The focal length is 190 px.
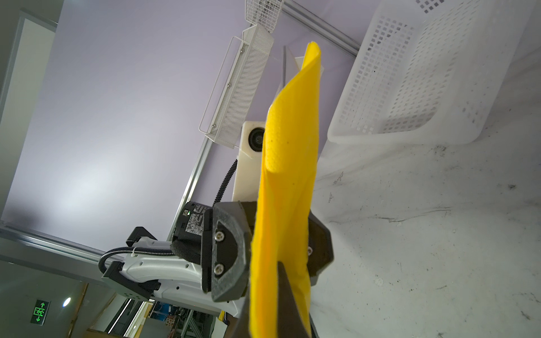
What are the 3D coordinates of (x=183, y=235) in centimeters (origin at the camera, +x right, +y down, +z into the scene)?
(-10.0, 8.0, 22.6)

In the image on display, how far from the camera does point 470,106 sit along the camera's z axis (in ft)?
0.725

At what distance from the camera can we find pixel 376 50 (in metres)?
0.440

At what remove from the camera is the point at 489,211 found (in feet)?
0.715

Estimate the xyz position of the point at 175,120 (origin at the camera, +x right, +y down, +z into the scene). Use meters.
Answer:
(-0.318, -0.138, 0.656)

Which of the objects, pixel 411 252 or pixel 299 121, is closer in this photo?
pixel 299 121

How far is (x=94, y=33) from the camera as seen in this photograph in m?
0.598

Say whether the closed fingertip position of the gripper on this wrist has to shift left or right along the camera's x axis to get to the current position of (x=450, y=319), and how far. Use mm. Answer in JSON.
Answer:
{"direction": "right", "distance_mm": 210}

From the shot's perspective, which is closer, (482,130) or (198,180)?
(482,130)

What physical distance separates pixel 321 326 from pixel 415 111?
444 mm

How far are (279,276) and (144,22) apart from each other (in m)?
0.813

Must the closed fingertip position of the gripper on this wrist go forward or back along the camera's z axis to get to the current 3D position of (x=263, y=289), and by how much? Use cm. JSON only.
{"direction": "back", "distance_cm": 3.1}

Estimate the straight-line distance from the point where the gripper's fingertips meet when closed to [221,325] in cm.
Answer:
92.5

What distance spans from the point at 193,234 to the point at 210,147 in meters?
0.479

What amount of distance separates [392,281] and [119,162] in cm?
80.8

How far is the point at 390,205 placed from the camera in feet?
1.124

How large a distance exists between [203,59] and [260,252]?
0.709 metres

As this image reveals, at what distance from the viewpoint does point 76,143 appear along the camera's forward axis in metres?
0.631

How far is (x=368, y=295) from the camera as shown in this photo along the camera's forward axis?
0.322m

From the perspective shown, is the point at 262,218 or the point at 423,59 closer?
the point at 262,218

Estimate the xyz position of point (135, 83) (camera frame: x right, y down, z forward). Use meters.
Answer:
(-0.436, -0.249, 0.628)

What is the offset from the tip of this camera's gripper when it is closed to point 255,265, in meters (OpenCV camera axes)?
(-0.003, -0.016, -0.025)

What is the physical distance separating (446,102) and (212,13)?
2.280 feet

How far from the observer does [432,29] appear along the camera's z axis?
39.9 centimetres

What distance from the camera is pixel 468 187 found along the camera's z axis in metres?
0.245

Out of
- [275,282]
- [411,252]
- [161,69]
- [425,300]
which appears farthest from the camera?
[161,69]

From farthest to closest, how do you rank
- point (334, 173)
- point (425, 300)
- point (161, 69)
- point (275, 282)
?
point (161, 69) > point (334, 173) > point (425, 300) > point (275, 282)
